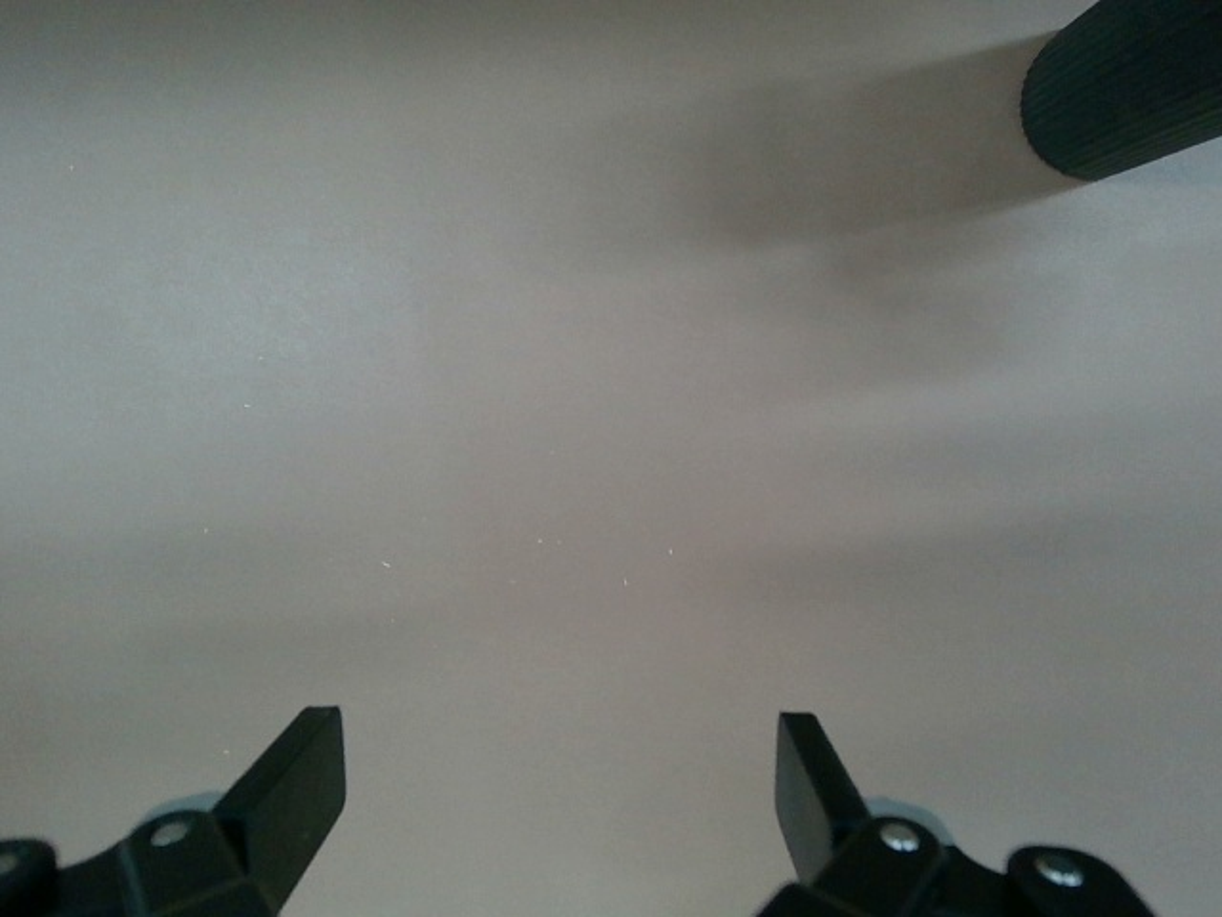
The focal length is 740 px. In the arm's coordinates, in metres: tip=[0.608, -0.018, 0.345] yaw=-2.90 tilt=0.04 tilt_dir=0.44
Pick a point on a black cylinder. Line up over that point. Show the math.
Black cylinder: at (1121, 90)
Spot straight below the gripper: (614, 486)
Offset right in the image ~ 0.260 m
Offset up in the image ~ 0.217 m
Image right, in the arm's axes = (cos(yaw), sin(yaw)) = (cos(-2.90), sin(-2.90)) = (-0.971, -0.239)
Image up, in the arm's axes = (-sin(yaw), cos(yaw)) = (0.239, -0.971)
Move = offset right * image right + offset up * image up = 0.260 * (-0.971, -0.239) + 0.217 * (0.239, -0.971) = (-0.201, -0.273) m
Target = tip + move = (0.608, -0.018) + (-0.201, -0.273) = (0.407, -0.291) m
Distance to move = sqrt((-0.201)**2 + (-0.273)**2) = 0.339 m
Lined up already (within 0.02 m)? 0.339 >= 0.02, so no
